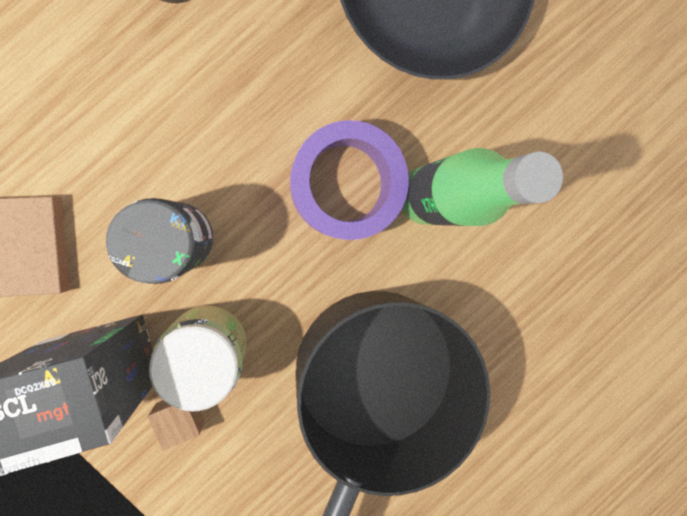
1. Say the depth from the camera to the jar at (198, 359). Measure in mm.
426
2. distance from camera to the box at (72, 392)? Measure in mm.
353
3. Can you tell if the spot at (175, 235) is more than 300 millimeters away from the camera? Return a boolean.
True
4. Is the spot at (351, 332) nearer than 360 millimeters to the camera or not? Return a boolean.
False
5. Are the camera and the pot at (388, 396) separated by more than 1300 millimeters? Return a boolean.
False
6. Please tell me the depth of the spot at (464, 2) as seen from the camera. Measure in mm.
528
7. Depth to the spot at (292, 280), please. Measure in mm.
529
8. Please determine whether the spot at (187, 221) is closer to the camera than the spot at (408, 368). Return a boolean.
True
